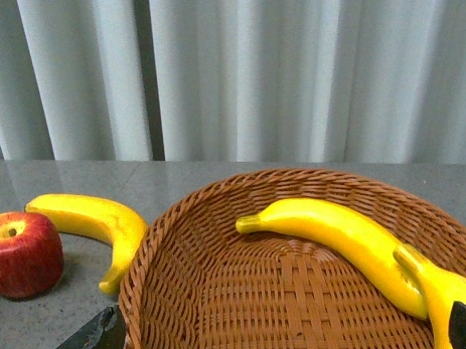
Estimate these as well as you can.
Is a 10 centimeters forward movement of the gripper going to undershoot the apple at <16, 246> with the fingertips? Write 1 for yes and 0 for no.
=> 1
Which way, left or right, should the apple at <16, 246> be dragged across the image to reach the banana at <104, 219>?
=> right
